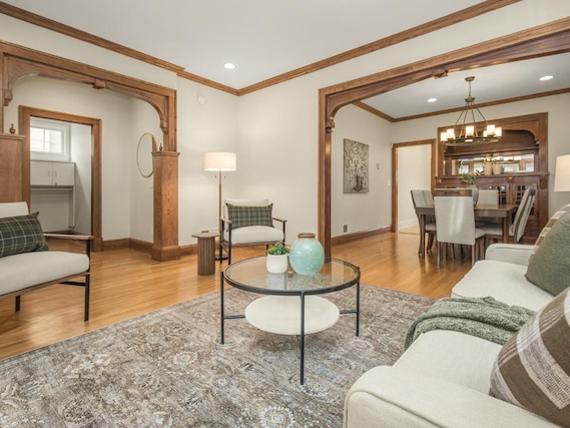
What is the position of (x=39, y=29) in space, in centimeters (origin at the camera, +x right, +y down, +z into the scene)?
(-245, -184, 314)

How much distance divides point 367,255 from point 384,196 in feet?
8.90

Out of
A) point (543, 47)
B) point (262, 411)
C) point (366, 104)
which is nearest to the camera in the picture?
point (262, 411)

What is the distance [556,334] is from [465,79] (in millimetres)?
5158

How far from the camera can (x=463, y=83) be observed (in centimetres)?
479

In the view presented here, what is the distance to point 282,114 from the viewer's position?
15.3 ft

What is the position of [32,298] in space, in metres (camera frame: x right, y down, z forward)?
(-2.23, 0.75, 2.78)

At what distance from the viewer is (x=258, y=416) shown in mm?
1292

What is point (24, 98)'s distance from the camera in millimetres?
4230

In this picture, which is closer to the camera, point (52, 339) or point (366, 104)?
point (52, 339)

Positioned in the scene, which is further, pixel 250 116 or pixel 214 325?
pixel 250 116

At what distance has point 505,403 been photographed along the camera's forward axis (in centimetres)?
55

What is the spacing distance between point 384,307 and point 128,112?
16.3 ft

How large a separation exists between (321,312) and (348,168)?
13.9 feet

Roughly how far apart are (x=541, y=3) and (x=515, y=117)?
3.57 meters

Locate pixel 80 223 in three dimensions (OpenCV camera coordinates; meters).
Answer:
(-3.79, 0.17, 5.82)

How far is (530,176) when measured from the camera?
542 centimetres

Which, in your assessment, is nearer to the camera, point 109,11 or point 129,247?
point 109,11

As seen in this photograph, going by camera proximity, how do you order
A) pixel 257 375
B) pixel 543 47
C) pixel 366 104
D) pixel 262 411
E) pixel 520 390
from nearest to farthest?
pixel 520 390
pixel 262 411
pixel 257 375
pixel 543 47
pixel 366 104

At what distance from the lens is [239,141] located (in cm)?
525

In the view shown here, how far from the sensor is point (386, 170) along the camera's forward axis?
7.03m

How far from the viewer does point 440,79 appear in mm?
4595

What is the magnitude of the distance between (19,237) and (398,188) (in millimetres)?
7001
